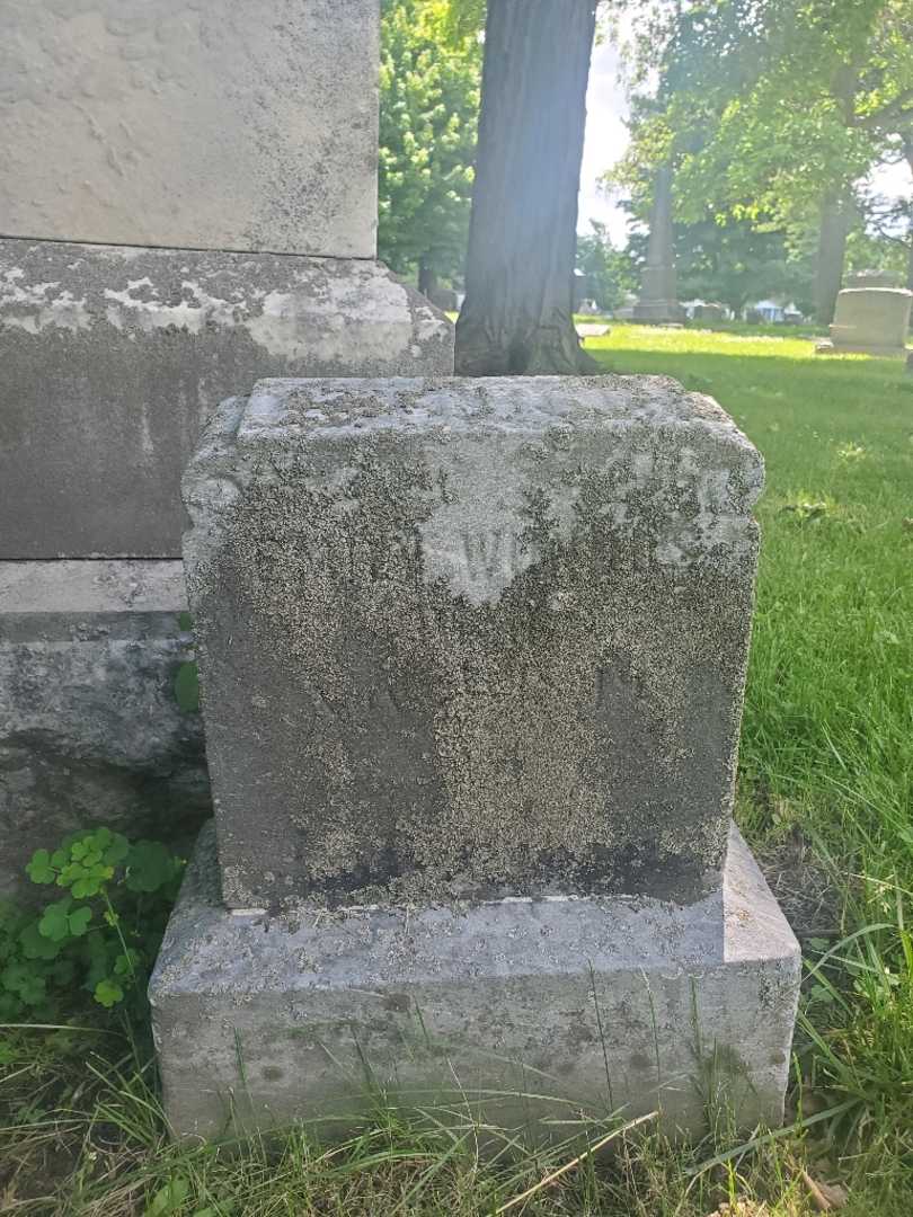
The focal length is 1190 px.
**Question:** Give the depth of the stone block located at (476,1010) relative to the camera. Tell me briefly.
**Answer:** 99.1 cm from the camera.

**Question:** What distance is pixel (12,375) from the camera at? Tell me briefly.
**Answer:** Depth: 105.7 cm.

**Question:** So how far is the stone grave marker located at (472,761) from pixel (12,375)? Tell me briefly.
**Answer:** Straight line: 53.3 cm.

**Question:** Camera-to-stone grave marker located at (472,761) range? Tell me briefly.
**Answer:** I'd estimate 99.2 cm.

